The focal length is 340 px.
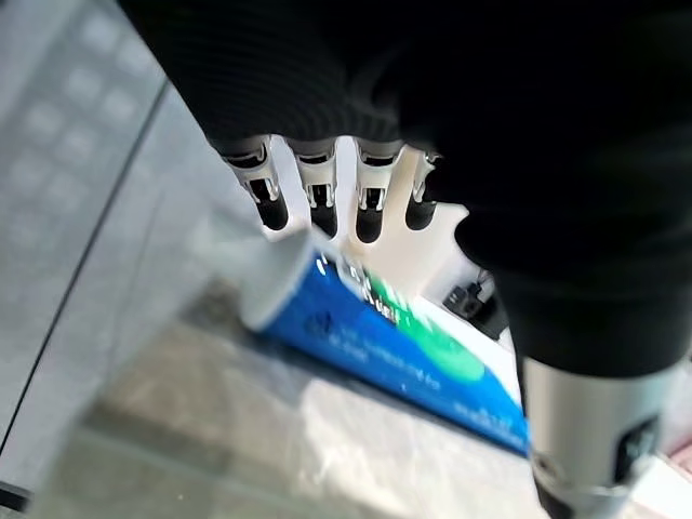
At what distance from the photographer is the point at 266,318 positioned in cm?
12.4

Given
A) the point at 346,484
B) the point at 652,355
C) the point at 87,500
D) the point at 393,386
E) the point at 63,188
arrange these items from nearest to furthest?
the point at 652,355 → the point at 87,500 → the point at 346,484 → the point at 393,386 → the point at 63,188

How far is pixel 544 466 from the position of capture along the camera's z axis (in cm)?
8.1

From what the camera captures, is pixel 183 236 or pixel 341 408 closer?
pixel 341 408

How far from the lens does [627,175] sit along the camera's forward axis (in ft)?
0.147

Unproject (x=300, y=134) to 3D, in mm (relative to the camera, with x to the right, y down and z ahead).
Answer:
(-11, -31, 71)

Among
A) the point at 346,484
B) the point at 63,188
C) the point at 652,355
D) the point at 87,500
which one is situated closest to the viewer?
the point at 652,355

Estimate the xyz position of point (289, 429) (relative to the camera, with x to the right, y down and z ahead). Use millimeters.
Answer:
(-23, 52, 118)

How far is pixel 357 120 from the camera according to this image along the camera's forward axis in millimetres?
63

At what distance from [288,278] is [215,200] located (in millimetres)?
406

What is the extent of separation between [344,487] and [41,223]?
0.545 metres

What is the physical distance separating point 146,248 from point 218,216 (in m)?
0.109

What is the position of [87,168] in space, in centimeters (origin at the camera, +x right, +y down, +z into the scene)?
(-34.8, -14.9, 43.6)

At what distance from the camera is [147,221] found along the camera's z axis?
0.465 metres

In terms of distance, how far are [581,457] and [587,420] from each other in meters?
0.013

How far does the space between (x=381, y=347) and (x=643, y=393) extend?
0.087 meters

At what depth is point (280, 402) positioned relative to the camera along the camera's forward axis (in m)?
0.124

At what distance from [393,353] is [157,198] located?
0.454 m

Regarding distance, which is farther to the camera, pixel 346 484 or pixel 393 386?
pixel 393 386

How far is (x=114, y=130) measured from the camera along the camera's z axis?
431 mm

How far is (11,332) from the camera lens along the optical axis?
46.5 centimetres

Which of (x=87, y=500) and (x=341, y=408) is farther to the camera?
(x=341, y=408)

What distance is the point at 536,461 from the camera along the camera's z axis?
8.3 centimetres
